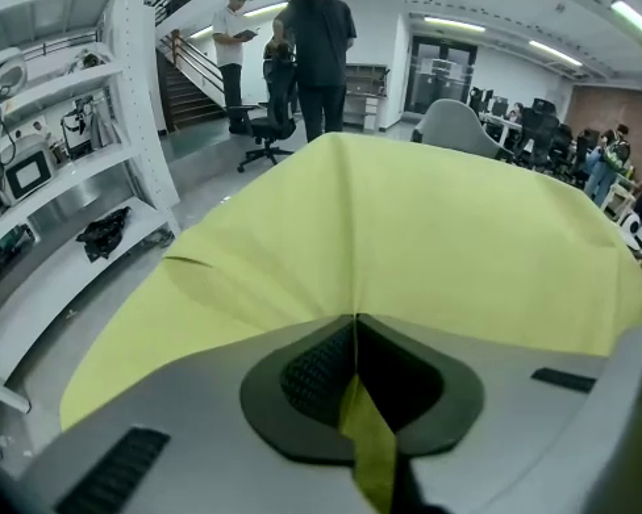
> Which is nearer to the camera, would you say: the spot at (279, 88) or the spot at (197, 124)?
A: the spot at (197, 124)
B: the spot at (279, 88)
B: the spot at (279, 88)
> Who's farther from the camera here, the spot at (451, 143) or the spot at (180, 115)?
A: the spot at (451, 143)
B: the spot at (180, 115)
B: the spot at (180, 115)
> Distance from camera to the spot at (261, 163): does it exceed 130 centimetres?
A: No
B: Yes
B: Yes
